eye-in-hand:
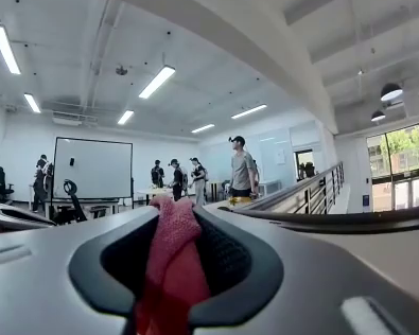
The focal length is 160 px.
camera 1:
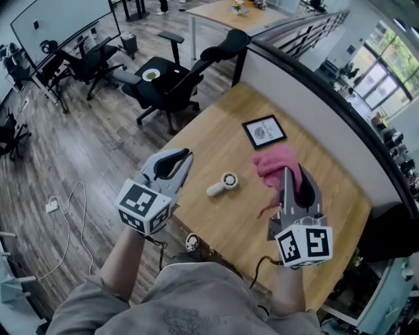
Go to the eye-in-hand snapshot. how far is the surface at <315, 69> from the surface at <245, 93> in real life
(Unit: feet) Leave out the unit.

7.4

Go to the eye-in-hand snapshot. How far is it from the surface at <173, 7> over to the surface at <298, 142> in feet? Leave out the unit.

18.5

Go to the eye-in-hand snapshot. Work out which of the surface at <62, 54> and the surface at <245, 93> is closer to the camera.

surface at <62, 54>

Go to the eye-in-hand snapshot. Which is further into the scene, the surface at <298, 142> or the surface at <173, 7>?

surface at <298, 142>

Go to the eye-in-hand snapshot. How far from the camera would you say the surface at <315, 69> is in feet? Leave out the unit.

11.7

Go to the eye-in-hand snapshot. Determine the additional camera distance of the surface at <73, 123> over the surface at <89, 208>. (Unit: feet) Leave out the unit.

6.3

